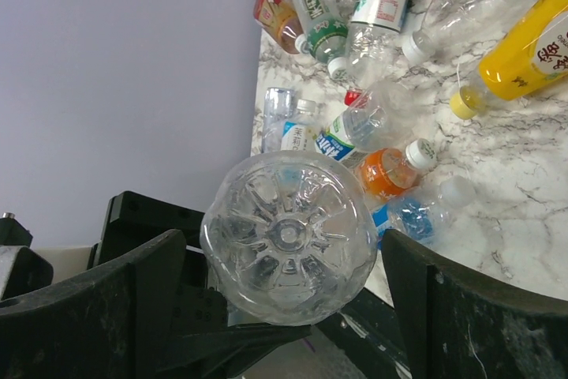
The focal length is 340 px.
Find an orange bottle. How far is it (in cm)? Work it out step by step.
Position in the image: (388, 173)
Edges: (386, 148), (406, 189)
Size in pixels = sqrt((406 - 386)**2 + (189 - 148)**2) = 46 px
True size ~ 5.3 cm
Depth = focal length * true size / size in pixels = 340 * 5.3 / 46 = 39.2 cm
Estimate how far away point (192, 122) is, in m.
0.804
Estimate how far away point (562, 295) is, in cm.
29.4
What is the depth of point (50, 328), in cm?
6.6
